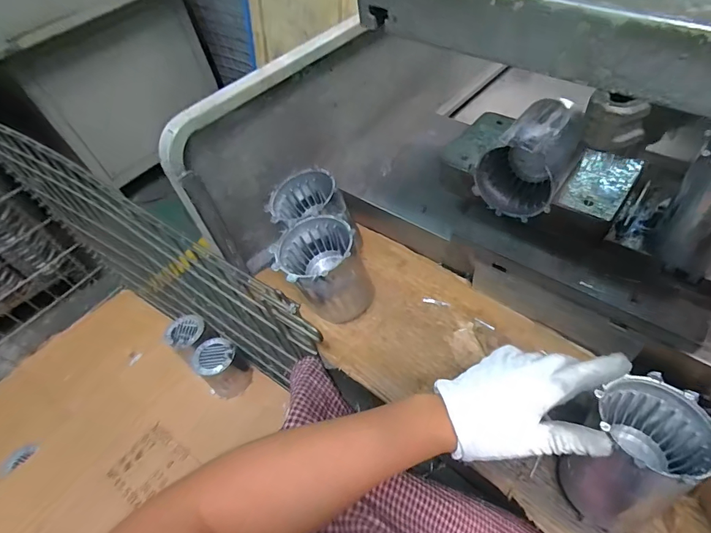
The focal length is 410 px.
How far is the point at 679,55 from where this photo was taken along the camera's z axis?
20.5 cm

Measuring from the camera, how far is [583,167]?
1.542ft

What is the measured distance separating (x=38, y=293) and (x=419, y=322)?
152.9 cm

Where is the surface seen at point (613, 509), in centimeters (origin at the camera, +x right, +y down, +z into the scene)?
(23.0, 21.6, 32.4)

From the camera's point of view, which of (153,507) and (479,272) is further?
(479,272)

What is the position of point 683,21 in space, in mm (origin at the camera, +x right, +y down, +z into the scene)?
(163, -120, 197)

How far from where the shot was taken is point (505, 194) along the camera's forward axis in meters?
0.488

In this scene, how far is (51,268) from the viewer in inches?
56.34

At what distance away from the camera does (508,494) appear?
382 millimetres

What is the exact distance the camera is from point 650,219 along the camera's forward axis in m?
0.422

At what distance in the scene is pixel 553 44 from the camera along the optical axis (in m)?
0.243

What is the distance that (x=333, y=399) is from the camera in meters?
0.482

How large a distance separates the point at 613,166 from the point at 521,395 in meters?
0.314

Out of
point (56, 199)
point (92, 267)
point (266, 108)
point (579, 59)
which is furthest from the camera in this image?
point (92, 267)

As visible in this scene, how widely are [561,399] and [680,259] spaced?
0.697 ft

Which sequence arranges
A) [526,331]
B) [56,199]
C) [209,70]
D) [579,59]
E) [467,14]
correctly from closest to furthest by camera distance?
1. [579,59]
2. [467,14]
3. [526,331]
4. [56,199]
5. [209,70]

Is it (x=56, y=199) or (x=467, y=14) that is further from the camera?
(x=56, y=199)

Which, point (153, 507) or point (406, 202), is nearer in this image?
point (153, 507)

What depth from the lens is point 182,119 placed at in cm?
46.4

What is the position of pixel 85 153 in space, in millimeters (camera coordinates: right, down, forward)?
(-1133, -467, 1902)

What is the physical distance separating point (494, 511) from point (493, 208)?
0.368 m

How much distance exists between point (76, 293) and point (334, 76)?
1338 mm

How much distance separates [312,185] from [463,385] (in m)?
0.364
